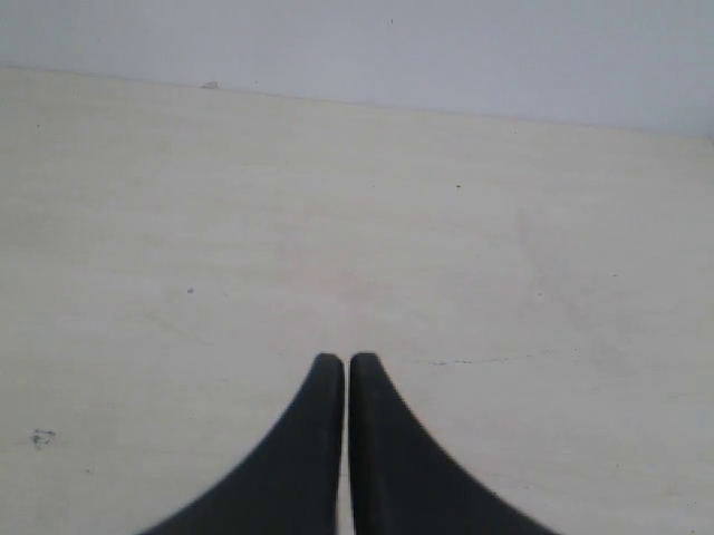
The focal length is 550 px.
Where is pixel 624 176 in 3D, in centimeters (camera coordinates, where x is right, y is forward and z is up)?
(26.6, 54.9, 6.8)

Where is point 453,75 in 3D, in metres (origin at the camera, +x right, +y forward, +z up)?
(0.109, 0.616, 0.190)

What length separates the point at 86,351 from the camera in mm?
324

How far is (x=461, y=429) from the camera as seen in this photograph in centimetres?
29.7

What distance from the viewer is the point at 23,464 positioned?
0.869 ft

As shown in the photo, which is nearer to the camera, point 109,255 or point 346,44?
point 109,255

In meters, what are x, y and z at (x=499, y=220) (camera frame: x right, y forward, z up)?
(0.122, 0.469, 0.021)

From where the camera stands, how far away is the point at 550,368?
33.7 centimetres

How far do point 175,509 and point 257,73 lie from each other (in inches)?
19.83

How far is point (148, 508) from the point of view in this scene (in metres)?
0.252

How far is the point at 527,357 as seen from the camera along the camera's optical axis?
343 millimetres

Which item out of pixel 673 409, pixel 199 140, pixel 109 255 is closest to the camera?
pixel 673 409

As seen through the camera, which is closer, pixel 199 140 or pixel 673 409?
pixel 673 409

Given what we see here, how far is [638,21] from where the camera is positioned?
1.846 ft

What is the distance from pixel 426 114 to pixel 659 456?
448 mm

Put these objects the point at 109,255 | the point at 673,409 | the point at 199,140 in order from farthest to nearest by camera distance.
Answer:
the point at 199,140 → the point at 109,255 → the point at 673,409

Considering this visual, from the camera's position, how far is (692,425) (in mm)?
311

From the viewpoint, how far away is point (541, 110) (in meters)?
0.635

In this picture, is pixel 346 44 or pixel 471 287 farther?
pixel 346 44

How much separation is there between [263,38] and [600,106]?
386 millimetres

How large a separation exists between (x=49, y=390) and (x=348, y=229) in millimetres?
233

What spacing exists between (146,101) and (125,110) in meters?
0.031

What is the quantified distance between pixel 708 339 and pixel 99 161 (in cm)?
50.7
